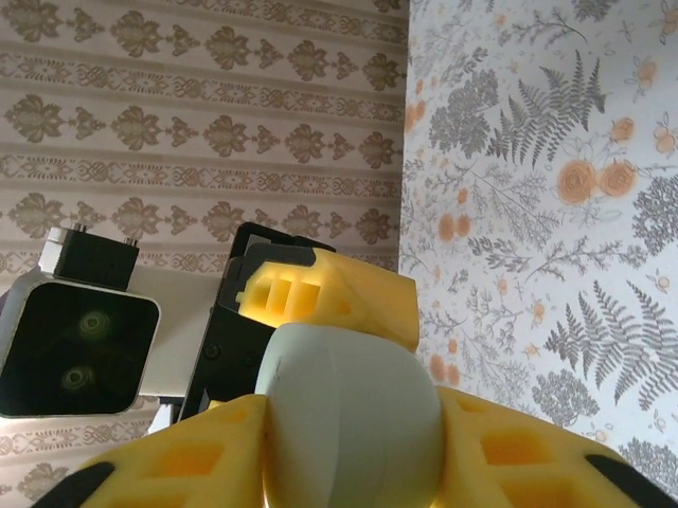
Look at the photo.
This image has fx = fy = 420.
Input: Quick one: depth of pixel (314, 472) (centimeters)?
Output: That's 6.8 cm.
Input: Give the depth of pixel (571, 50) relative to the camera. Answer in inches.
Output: It's roughly 15.0 in from the lens.
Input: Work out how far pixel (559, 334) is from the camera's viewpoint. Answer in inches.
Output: 15.5 in or so.
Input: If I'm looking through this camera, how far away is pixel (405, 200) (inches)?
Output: The camera is 27.7 in from pixel (405, 200).
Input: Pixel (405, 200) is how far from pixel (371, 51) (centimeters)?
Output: About 28.8 cm, straight-line.
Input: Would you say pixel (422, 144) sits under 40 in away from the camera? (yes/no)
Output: yes
